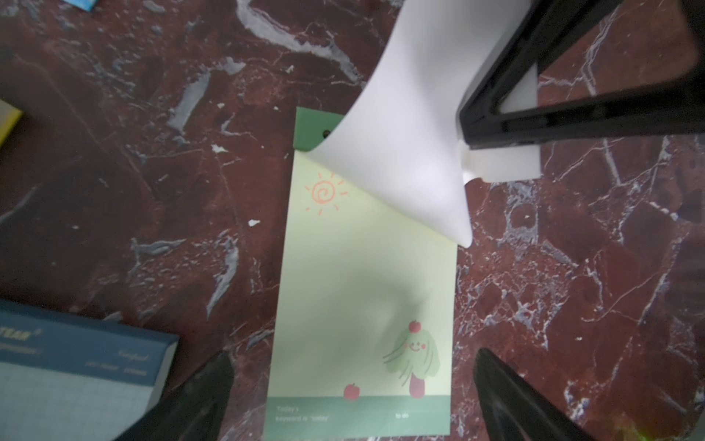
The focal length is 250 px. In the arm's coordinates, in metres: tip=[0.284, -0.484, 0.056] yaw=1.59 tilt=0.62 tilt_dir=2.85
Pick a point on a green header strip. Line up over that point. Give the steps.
Green header strip: at (326, 417)
Spot straight below the gripper: (341, 339)
Offset right in the image ≈ -0.007 m
Offset up in the image ≈ -0.031 m
Image right, in the arm's axes = (cos(yaw), sin(yaw)) = (cos(1.59), sin(1.59)) = (-0.019, 1.000)
Image up, in the arm's axes = (-sin(yaw), cos(yaw)) = (-1.000, -0.019)
Move = offset right * image right + offset up * image up = -0.007 * (-0.019, 1.000) + (-0.031) * (-1.000, -0.019) = (0.031, -0.006) m
New position = tip + move = (0.284, -0.484) + (0.031, -0.006) = (0.315, -0.490) m
Length of the move = sqrt(0.031^2 + (-0.006)^2) = 0.032 m
Lined up before the move (within 0.02 m)? 0.032 >= 0.02, so no
